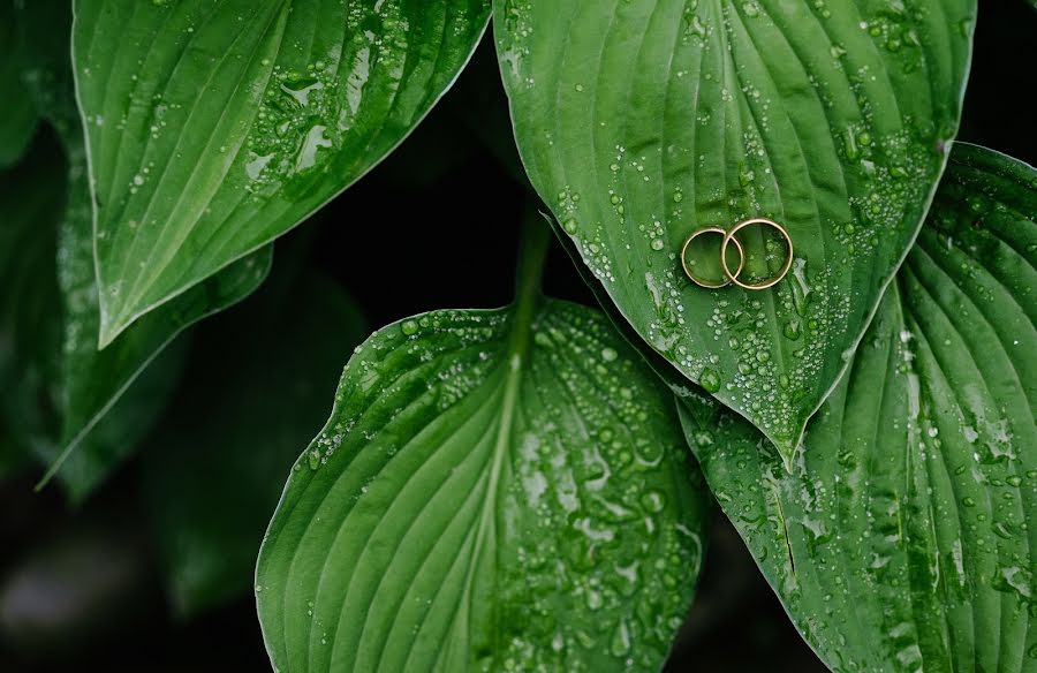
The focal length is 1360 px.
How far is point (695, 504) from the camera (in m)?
0.483
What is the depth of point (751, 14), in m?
0.442
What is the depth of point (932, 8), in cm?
43.2
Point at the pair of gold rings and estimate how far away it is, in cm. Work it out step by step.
Position in the image: (741, 256)
Edge pixels: (681, 262), (792, 249)
Apparent size = sqrt((792 - 681)^2 + (262 - 249)^2) = 112 px
True size ≈ 3.6 cm
Depth = focal length * true size / apparent size = 1360 * 3.6 / 112 = 43.7 cm
